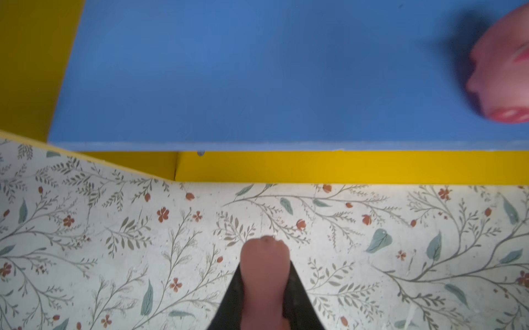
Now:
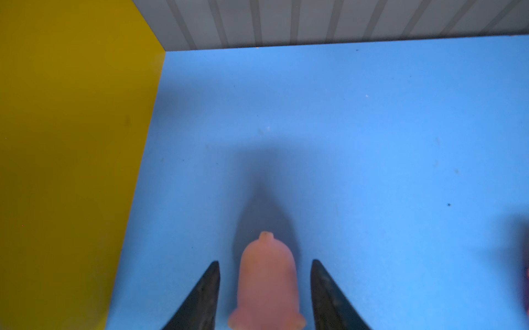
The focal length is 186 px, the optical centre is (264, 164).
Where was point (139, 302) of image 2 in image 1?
[82, 106]
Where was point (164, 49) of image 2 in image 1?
out of view
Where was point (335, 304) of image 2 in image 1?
on the gripper
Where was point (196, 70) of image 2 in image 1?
out of view
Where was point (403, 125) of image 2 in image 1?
out of view
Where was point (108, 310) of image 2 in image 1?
[50, 114]
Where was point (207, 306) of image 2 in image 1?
on the gripper
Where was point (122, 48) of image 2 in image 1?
out of view
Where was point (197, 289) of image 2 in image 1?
on the gripper
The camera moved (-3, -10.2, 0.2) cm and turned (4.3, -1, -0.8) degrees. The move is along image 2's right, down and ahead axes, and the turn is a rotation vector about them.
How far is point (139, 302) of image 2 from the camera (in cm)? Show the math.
Match in image 1: (82, 106)
Lens distortion: small, but non-square pixels can throw off triangulation
Estimated depth ~ 11.1 cm
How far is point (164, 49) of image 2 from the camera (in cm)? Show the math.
Match in image 1: out of view, so can't triangulate
Estimated depth ~ 16.2 cm
